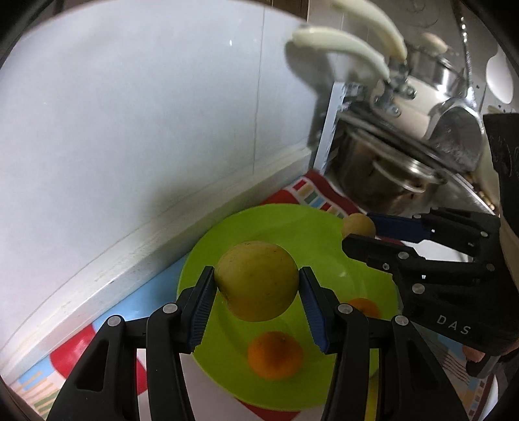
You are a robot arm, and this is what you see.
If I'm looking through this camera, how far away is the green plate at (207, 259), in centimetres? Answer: 18.6 centimetres
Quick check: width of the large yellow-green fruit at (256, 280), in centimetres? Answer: 4.2 centimetres
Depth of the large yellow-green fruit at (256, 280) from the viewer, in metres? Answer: 0.089 metres
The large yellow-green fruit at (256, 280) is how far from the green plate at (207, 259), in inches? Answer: 4.3 inches
